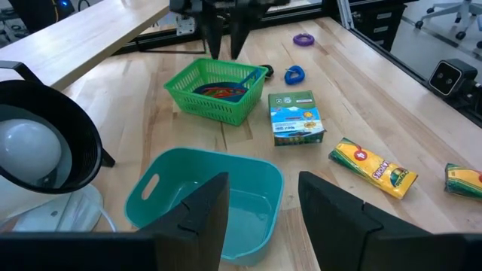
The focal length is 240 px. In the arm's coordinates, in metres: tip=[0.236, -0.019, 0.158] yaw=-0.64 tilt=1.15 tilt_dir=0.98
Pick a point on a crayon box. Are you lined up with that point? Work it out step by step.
Crayon box: pixel (297, 125)
Where the gripper would land, going straight down: below the image
Error right in the image ≈ 0.051 m
Error up in the image ≈ 0.200 m
Image right, in the arm's axes = (cos(yaw), sin(yaw)) = (cos(-0.64), sin(-0.64)) = (0.802, -0.597)
Image up, in the arm's axes = (-sin(yaw), cos(yaw)) = (0.597, 0.802)
Move = error right × image right + error up × image up = 0.051 × (0.802, -0.597) + 0.200 × (0.597, 0.802) = (0.160, 0.130) m
Goal = tip + move = (0.236, -0.019) + (0.160, 0.130) = (0.396, 0.111) m
Length of the move = √(0.160² + 0.130²) = 0.206 m
Lined up (within 0.02 m)? 0.206 ≥ 0.02, so no
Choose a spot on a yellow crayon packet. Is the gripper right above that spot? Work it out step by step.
Yellow crayon packet: pixel (384, 173)
Where the gripper would land, going straight down: below the image
Error right in the image ≈ 0.139 m
Error up in the image ≈ 0.111 m
Image right, in the arm's axes = (cos(yaw), sin(yaw)) = (cos(-0.64), sin(-0.64)) = (0.802, -0.597)
Image up, in the arm's axes = (-sin(yaw), cos(yaw)) = (0.597, 0.802)
Move = error right × image right + error up × image up = 0.139 × (0.802, -0.597) + 0.111 × (0.597, 0.802) = (0.178, 0.006) m
Goal = tip + move = (0.236, -0.019) + (0.178, 0.006) = (0.414, -0.013) m
Length of the move = √(0.178² + 0.006²) = 0.178 m
Lined up (within 0.02 m)? 0.178 ≥ 0.02, so no
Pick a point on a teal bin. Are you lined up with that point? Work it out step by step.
Teal bin: pixel (184, 166)
Where the gripper would land, going straight down: below the image
Error right in the image ≈ -0.100 m
Error up in the image ≈ 0.131 m
Image right, in the arm's axes = (cos(yaw), sin(yaw)) = (cos(-0.64), sin(-0.64)) = (0.802, -0.597)
Image up, in the arm's axes = (-sin(yaw), cos(yaw)) = (0.597, 0.802)
Move = error right × image right + error up × image up = -0.100 × (0.802, -0.597) + 0.131 × (0.597, 0.802) = (-0.002, 0.165) m
Goal = tip + move = (0.236, -0.019) + (-0.002, 0.165) = (0.234, 0.146) m
Length of the move = √((-0.002)² + 0.165²) = 0.165 m
Lined up (within 0.02 m)? 0.165 ≥ 0.02, so no
